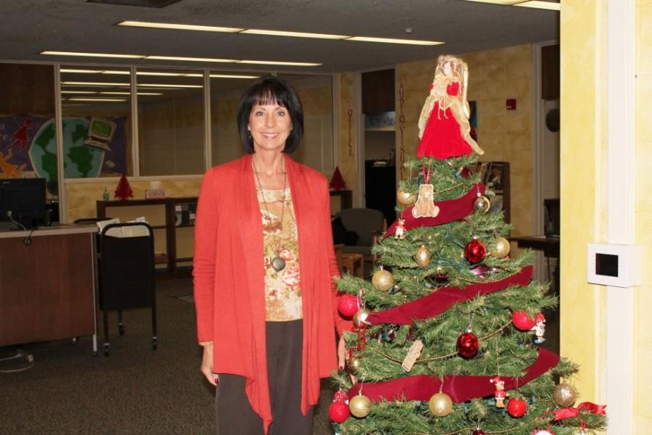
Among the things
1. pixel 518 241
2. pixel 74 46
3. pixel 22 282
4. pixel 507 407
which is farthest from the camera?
pixel 74 46

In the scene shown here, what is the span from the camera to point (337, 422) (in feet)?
8.02

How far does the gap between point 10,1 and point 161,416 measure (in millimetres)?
3310

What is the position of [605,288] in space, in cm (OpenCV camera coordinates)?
(94, 24, 262)

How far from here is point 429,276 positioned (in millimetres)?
2414

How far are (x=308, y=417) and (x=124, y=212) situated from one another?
7668 mm

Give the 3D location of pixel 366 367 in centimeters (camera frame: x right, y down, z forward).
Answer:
(12, 46, 237)

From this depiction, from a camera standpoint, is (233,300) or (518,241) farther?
(518,241)

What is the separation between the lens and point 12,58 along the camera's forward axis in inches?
356

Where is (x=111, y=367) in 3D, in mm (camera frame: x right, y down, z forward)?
(-1567, 1091, 5688)

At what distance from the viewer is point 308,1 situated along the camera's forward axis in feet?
19.4

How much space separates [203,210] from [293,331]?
1.59 ft

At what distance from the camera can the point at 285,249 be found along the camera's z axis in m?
2.50

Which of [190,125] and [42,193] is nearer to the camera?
[42,193]

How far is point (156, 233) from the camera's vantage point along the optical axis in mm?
10109

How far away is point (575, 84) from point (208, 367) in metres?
1.56

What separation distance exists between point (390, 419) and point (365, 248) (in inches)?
246

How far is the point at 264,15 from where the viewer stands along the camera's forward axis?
21.5ft

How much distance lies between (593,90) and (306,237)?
3.54 feet

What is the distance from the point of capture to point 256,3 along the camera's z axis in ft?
19.8

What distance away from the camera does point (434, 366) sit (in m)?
2.30

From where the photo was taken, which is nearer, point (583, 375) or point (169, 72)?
point (583, 375)

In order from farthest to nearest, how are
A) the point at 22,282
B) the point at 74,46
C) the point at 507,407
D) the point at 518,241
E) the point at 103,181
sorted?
the point at 103,181 > the point at 74,46 > the point at 518,241 > the point at 22,282 > the point at 507,407
